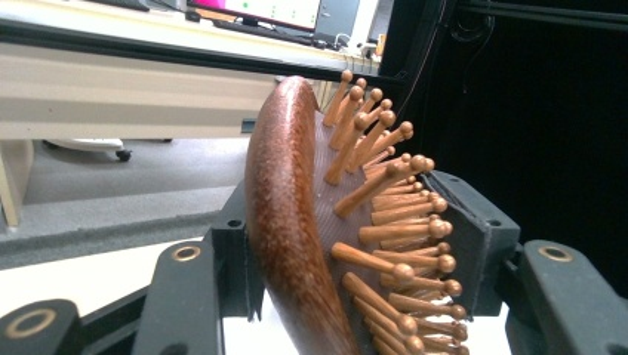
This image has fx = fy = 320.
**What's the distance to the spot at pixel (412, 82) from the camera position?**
Around 1.26m

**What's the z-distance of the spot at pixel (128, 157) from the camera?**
Around 1.61m

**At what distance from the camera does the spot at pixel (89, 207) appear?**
Around 1.25m

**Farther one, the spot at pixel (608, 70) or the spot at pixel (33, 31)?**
The spot at pixel (608, 70)

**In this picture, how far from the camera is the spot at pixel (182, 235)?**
Around 1.26m

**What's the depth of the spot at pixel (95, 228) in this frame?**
Around 1.16m

